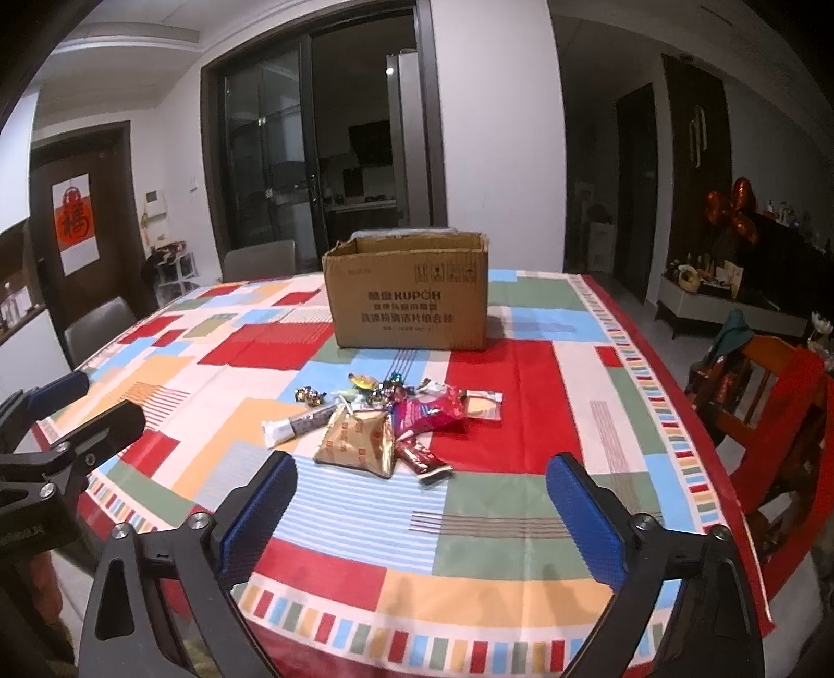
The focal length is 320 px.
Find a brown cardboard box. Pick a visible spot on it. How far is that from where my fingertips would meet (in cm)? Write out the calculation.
Where the fingertips would meet: pixel (424, 447), depth ≈ 12.9 cm
Brown cardboard box: pixel (415, 290), depth ≈ 43.0 cm
Forward = object depth - fingertip depth = 43.0 - 12.9 = 30.1 cm
Right of the fingertips ≈ -0.9 cm
Down from the fingertips ≈ -12.9 cm
Total distance = √(forward² + right² + down²) = √(30.1² + (-0.9)² + (-12.9)²) = 32.8 cm
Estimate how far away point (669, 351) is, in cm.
171.2
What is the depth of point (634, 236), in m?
2.539
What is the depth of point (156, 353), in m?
0.567
